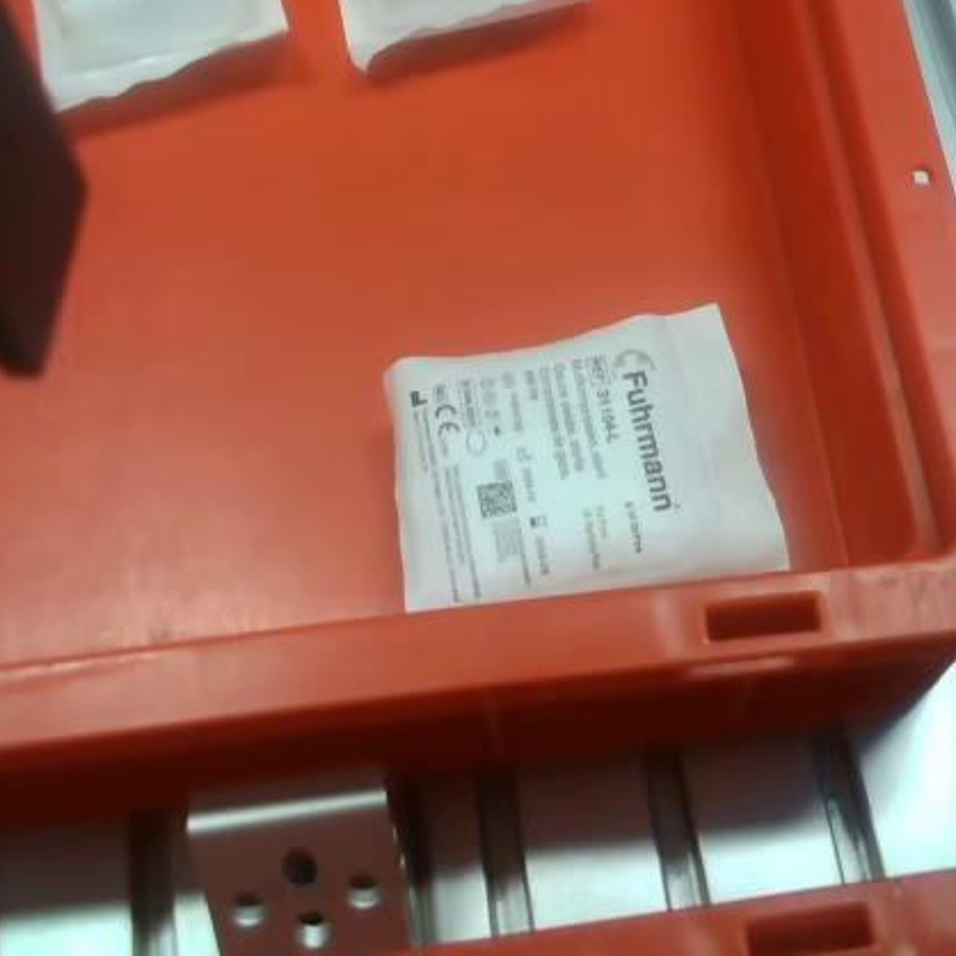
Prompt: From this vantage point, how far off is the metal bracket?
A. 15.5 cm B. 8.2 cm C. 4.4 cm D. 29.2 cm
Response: D. 29.2 cm

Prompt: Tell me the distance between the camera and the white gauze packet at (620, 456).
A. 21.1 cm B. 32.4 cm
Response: B. 32.4 cm

